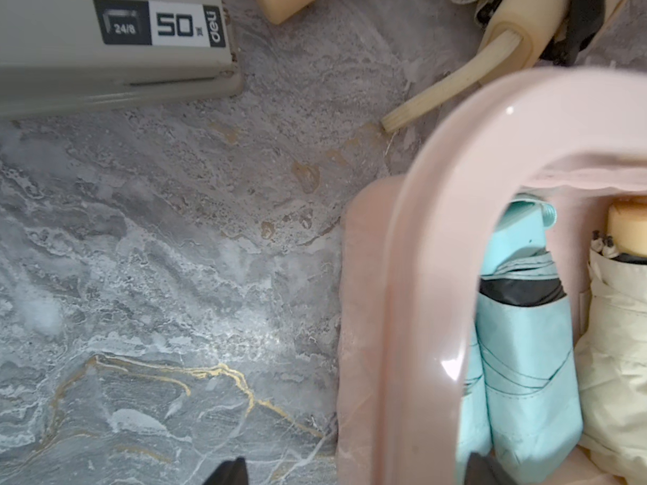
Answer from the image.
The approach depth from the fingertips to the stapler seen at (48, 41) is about 6.9cm.
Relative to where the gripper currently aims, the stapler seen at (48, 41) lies 9.7cm to the left and 9.7cm up.
